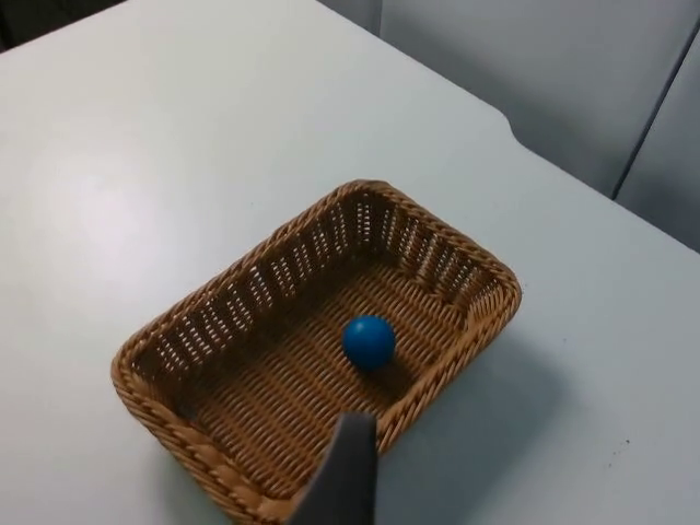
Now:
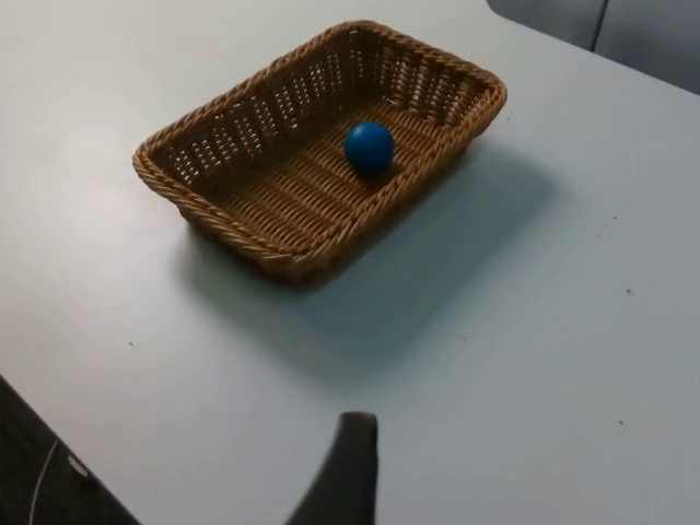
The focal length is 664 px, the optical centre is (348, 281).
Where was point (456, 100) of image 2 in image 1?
[467, 282]
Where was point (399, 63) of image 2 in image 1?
[409, 231]
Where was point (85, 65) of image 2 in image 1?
[76, 187]
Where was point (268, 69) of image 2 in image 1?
[267, 243]
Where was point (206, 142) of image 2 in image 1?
[194, 330]
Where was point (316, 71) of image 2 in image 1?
[319, 235]
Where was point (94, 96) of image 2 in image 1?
[82, 232]
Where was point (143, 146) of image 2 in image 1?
[124, 349]
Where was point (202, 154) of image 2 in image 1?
[190, 342]
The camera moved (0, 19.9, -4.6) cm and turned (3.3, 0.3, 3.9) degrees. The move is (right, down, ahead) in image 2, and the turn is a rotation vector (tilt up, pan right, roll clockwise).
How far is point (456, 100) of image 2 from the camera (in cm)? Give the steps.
In image 1: (467, 282)
Lens distortion: small
With the camera's turn undone = (467, 282) rotated by (-3.3, -0.3, -3.9) degrees = (465, 312)
Parallax in y = 312 − 100 = 212 px
Pixels from centre = 312 − 281 = 31 px
Depth = (focal length × move down − pixels from centre × move ahead) ÷ parallax = (664 × 19.9 − 31 × (-4.6)) ÷ 212 = (13213.6 − (-142.6)) ÷ 212 = 13356.2 ÷ 212 = 63.0 cm
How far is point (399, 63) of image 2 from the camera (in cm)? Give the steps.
In image 1: (409, 231)
Lens distortion: small
With the camera's turn undone = (409, 231) rotated by (-3.3, -0.3, -3.9) degrees = (403, 265)
Parallax in y = 265 − 63 = 202 px
Pixels from centre = 265 − 281 = -16 px
Depth = (focal length × move down − pixels from centre × move ahead) ÷ parallax = (664 × 19.9 − (-16) × (-4.6)) ÷ 202 = (13213.6 − 73.6) ÷ 202 = 13140 ÷ 202 = 65.0 cm
